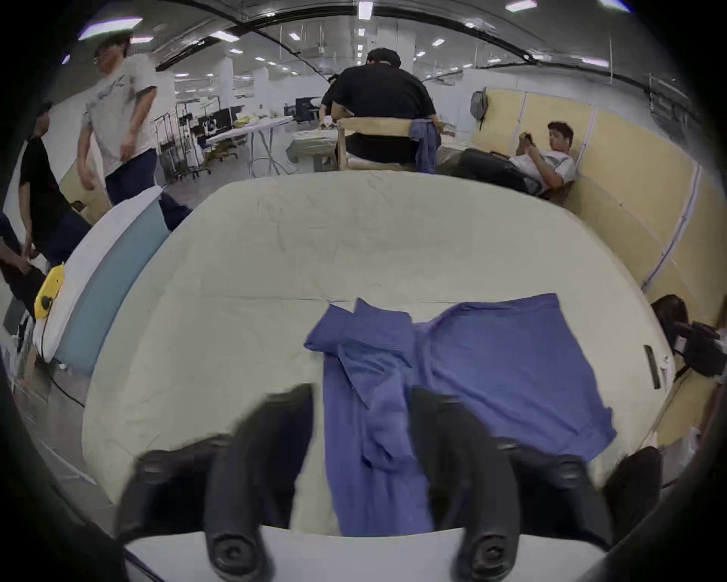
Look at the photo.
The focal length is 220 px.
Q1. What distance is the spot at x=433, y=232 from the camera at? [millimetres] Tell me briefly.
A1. Somewhere near 510 mm.

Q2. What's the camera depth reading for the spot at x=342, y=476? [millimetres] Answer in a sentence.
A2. The depth is 175 mm.

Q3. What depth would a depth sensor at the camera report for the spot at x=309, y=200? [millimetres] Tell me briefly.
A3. About 610 mm.

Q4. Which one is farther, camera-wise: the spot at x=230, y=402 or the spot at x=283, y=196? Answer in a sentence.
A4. The spot at x=283, y=196 lies farther out.

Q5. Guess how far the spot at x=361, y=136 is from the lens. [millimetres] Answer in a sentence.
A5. It's about 979 mm away.

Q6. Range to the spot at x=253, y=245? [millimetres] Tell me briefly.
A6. Maybe 457 mm.

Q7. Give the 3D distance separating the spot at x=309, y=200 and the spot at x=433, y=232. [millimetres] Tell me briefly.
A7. Roughly 379 mm.

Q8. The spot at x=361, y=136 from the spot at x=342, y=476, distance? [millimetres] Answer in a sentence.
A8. That's roughly 1323 mm.

